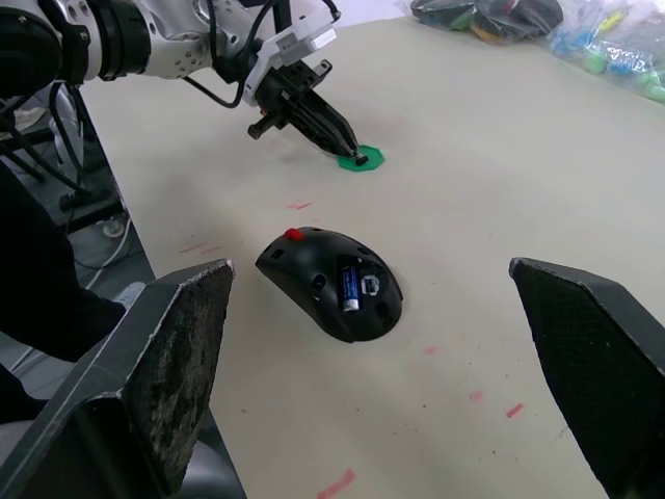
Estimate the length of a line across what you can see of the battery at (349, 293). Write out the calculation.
True size ~ 2.8 cm
Opposite edges: (349, 266), (350, 310)
Size in the image = sqrt((350 - 349)**2 + (310 - 266)**2) = 44 px
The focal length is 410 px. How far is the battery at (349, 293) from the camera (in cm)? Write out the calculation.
Distance = focal length * true size / size in the image = 410 * 2.8 / 44 = 26.1 cm
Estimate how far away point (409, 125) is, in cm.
46.9
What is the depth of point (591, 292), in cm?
7.2
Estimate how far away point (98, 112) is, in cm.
53.7
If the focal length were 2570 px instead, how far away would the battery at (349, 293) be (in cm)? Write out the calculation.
Distance = focal length * true size / size in the image = 2570 * 2.8 / 44 = 163.5 cm
